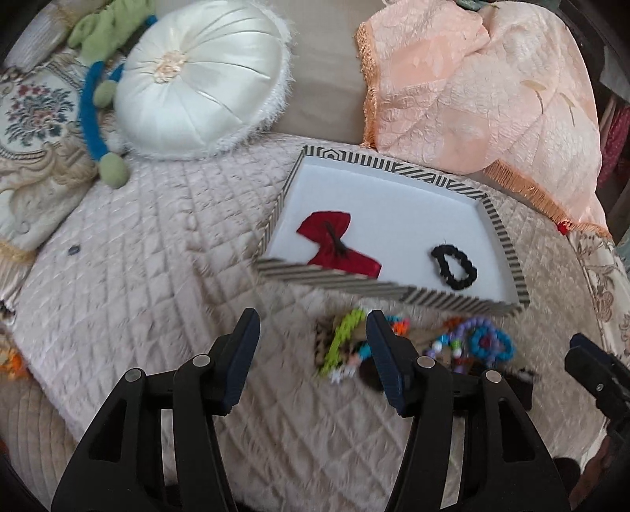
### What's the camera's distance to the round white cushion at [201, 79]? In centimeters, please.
29.2 cm from the camera.

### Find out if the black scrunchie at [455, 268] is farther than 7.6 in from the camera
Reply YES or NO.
YES.

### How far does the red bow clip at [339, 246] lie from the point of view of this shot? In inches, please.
That's 9.9 in.

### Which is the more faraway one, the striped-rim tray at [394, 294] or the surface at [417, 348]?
The striped-rim tray at [394, 294] is further.

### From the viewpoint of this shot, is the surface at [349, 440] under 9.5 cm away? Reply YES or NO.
NO.

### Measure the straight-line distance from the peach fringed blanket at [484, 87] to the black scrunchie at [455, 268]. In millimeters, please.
Roughly 404 mm.

